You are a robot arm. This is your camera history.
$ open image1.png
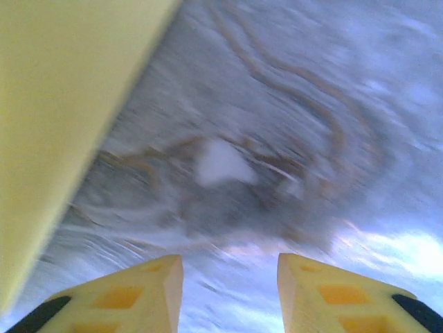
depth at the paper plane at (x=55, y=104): 10.6 centimetres.
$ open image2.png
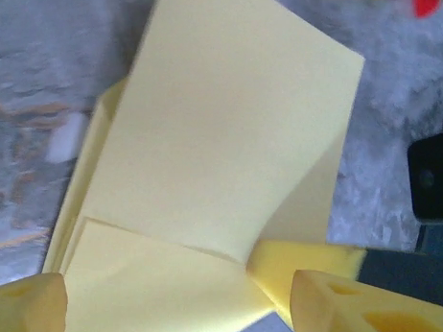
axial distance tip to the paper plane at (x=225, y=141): 6.5 centimetres.
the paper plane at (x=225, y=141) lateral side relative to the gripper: Right.
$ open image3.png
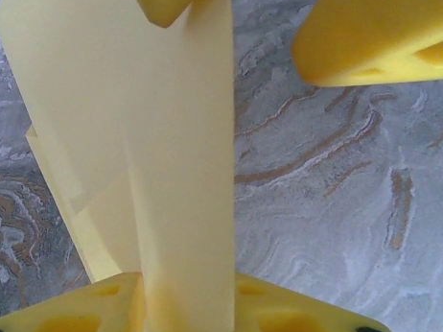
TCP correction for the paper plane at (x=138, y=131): Left by 1.2 centimetres; up by 2.8 centimetres.
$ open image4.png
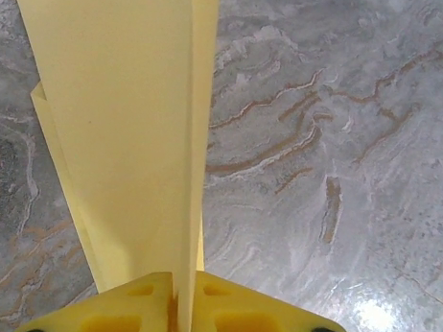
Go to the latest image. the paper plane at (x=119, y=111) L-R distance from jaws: Left by 1.9 centimetres.
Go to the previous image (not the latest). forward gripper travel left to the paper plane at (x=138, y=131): 3.5 centimetres.
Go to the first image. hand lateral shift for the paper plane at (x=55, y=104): Left by 6.8 centimetres.
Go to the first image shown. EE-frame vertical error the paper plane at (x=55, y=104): Up by 4.8 centimetres.
